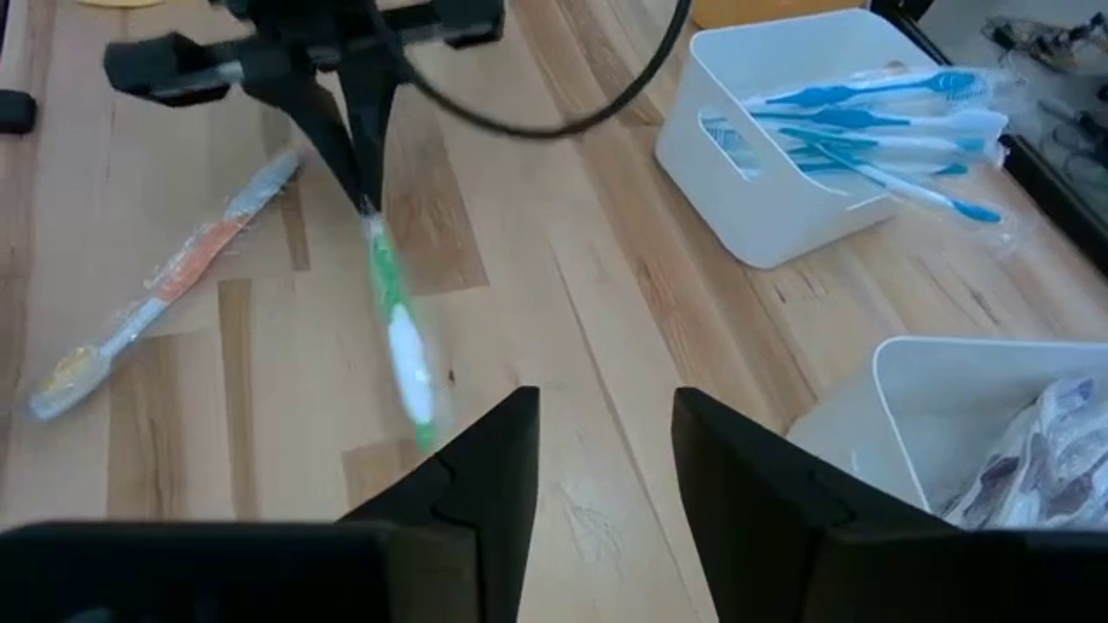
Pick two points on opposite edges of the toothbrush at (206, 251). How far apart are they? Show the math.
True size ~ 17.2 cm
Endpoints: (35, 416), (300, 162)
Size in pixels = sqrt((300 - 35)**2 + (416 - 162)**2) = 367 px
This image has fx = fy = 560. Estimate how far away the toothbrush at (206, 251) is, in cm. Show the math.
Distance from the camera = focal length * true size / size in pixels = 560 * 17.2 / 367 = 26.2 cm
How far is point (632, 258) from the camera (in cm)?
34.7
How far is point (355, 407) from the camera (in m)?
0.261
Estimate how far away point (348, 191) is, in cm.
29.0
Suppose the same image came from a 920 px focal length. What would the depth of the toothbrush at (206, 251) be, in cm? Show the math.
Distance from the camera = focal length * true size / size in pixels = 920 * 17.2 / 367 = 43.1 cm
